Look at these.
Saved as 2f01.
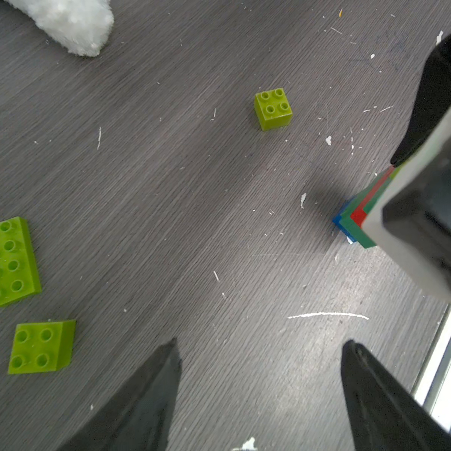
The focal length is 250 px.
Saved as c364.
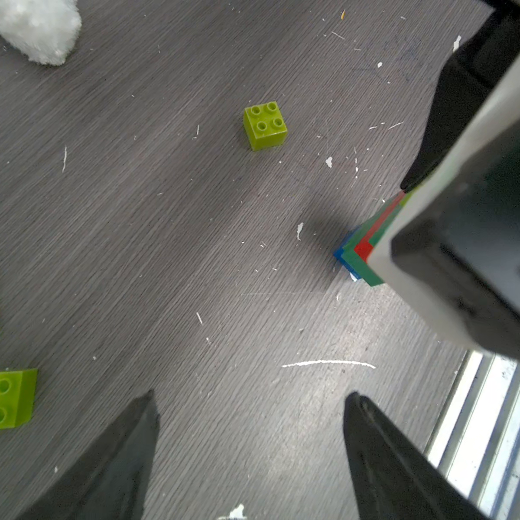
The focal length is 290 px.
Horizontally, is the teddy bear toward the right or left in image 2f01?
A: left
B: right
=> A
